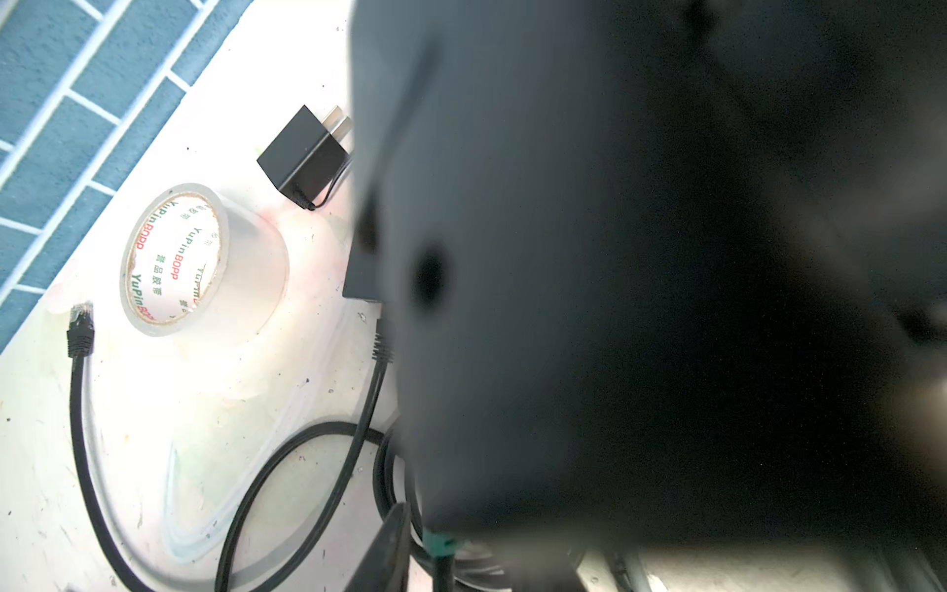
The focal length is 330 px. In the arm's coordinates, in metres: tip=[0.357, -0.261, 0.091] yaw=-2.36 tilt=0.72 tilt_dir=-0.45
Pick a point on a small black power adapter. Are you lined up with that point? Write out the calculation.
Small black power adapter: pixel (305, 153)
Going straight down, the gripper lands at: (504, 457)
Error right in the picture: about -0.117 m
Error up in the picture: about 0.170 m
Picture right, in the arm's axes = (cos(yaw), sin(yaw)) = (cos(-2.36), sin(-2.36)) = (-0.710, -0.704)
Picture up, in the arm's axes = (-sin(yaw), cos(yaw)) = (0.704, -0.710)
Move = error right * picture right + error up * picture up = -0.117 * (-0.710, -0.704) + 0.170 * (0.704, -0.710) = (0.203, -0.038) m
Goal = tip + move = (0.357, -0.261) + (0.203, -0.038) = (0.560, -0.299) m
Distance to move = sqrt(0.203^2 + (-0.038)^2) = 0.207 m
Lined up (within 0.02 m)? 0.207 >= 0.02, so no
